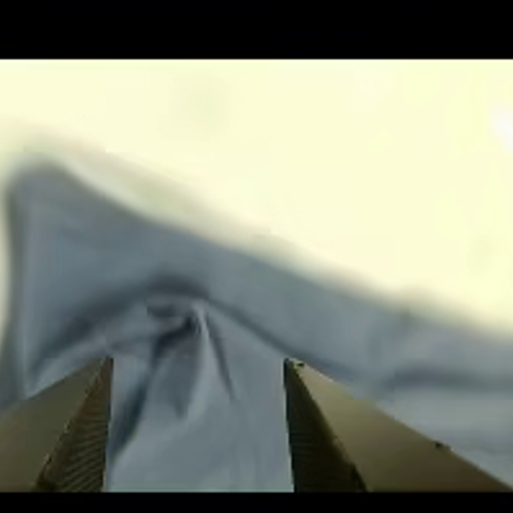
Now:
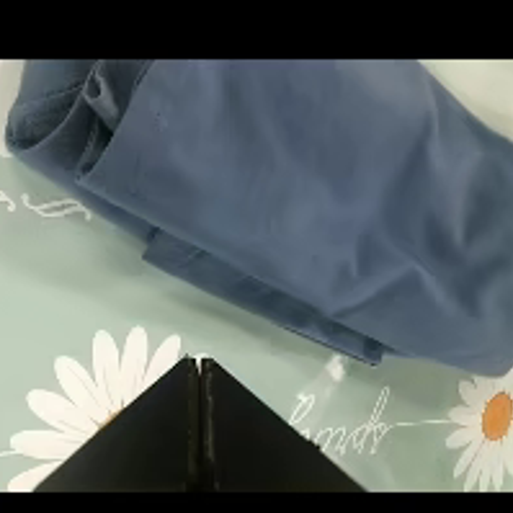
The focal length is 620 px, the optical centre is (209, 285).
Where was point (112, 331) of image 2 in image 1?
out of view
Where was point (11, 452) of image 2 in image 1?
out of view
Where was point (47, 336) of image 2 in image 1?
out of view
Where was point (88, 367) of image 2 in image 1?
out of view
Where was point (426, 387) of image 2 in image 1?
out of view
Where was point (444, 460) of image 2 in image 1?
out of view
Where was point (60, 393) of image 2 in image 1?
out of view
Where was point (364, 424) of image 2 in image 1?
out of view
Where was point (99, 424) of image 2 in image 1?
out of view
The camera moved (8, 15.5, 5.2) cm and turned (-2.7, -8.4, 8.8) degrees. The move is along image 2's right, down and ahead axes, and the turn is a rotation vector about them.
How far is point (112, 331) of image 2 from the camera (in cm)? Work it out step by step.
Match in image 1: out of view, so can't triangulate
Depth ≈ 29.9 cm
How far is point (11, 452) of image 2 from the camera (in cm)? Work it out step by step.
Match in image 1: out of view, so can't triangulate
Depth ≈ 28.1 cm
